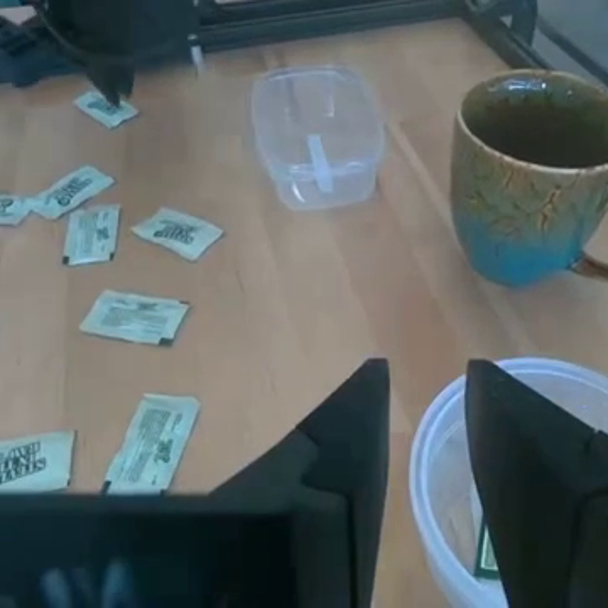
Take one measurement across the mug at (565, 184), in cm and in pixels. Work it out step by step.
Physical size ~ 11.9 cm
Edges: (561, 73), (569, 267)
Size in the image = sqrt((569 - 561)**2 + (267 - 73)**2) = 194 px
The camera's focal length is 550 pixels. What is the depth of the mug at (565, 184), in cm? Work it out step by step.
Distance from the camera = focal length * physical size / size in the image = 550 * 11.9 / 194 = 33.7 cm
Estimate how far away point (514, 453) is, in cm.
8.0
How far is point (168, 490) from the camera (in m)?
0.284
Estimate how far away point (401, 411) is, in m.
0.315
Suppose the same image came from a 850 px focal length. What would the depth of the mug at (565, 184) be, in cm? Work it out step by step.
Distance from the camera = focal length * physical size / size in the image = 850 * 11.9 / 194 = 52.1 cm
